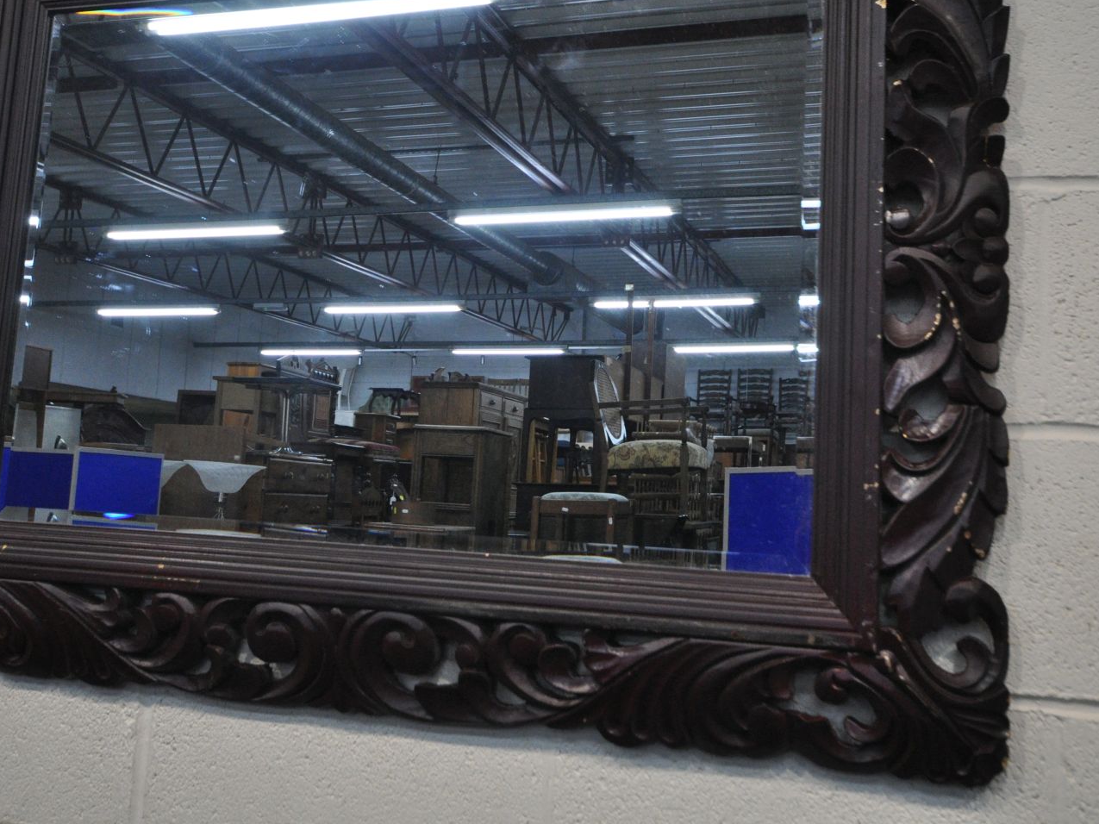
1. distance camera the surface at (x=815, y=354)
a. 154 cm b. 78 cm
a
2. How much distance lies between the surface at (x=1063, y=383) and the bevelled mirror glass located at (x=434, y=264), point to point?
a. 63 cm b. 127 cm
a
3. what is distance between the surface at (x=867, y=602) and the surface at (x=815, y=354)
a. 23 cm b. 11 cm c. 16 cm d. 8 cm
a
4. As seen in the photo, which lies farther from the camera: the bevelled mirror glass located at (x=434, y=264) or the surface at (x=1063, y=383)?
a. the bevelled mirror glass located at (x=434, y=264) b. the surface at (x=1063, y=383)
a
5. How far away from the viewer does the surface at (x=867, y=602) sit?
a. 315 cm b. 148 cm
b
